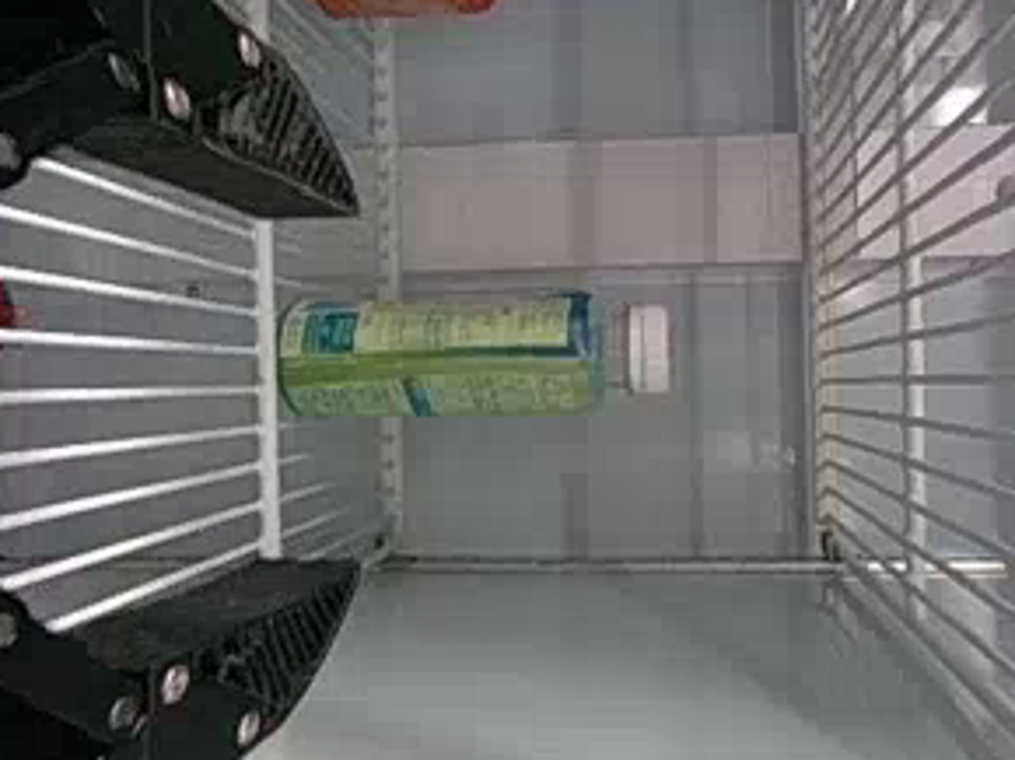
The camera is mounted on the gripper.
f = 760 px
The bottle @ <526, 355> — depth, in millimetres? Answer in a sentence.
From where the picture was taken, the bottle @ <526, 355> is about 332 mm away.

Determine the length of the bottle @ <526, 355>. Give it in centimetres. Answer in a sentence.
Lengthwise, the bottle @ <526, 355> comes in at around 17.2 cm.

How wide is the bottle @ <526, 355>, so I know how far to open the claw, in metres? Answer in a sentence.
The true width of the bottle @ <526, 355> is 0.051 m.

